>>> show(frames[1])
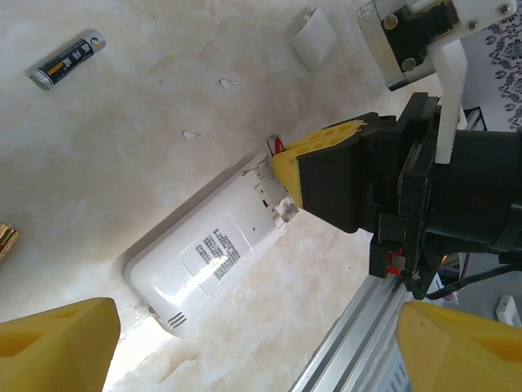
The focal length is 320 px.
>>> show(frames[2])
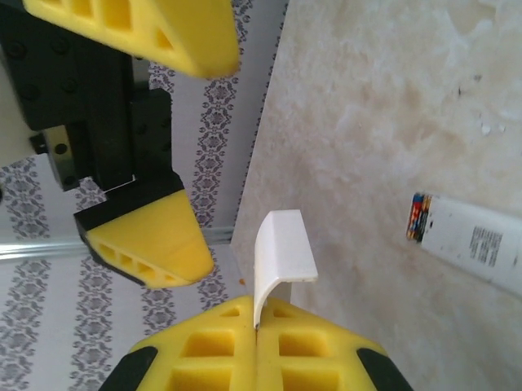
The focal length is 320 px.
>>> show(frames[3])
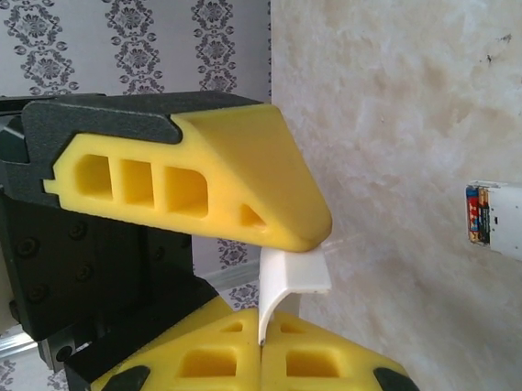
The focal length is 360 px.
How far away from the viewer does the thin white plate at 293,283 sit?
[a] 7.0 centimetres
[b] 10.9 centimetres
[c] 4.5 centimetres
a
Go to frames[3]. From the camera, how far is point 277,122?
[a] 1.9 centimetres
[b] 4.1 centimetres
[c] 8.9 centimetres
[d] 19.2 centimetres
c
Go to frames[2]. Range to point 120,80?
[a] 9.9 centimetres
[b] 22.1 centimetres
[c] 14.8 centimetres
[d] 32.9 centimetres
c
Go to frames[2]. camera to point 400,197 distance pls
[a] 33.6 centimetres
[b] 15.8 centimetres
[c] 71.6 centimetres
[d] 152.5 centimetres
a
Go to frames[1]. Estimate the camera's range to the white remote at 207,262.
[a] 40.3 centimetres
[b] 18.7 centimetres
b
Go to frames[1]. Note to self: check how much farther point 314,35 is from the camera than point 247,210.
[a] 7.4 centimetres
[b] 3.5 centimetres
a
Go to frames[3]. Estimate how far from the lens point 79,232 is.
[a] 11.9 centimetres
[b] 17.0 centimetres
a
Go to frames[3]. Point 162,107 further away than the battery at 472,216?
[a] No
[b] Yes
a
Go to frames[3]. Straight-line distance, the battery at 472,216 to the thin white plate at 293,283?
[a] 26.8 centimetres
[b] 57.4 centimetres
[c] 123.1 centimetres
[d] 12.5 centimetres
a
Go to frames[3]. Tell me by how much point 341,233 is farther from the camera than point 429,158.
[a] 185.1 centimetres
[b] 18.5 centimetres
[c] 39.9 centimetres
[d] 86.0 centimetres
b
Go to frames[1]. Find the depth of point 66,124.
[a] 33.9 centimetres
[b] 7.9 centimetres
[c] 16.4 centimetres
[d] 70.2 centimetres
c
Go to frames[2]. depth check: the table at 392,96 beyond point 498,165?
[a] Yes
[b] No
a
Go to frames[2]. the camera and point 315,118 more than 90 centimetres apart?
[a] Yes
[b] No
b
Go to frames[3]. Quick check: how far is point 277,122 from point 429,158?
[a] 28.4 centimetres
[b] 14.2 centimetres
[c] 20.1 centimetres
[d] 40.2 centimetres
a
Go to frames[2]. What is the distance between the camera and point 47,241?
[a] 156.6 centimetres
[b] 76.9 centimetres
b
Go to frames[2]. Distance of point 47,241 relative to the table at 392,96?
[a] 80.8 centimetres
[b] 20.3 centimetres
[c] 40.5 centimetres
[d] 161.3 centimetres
a
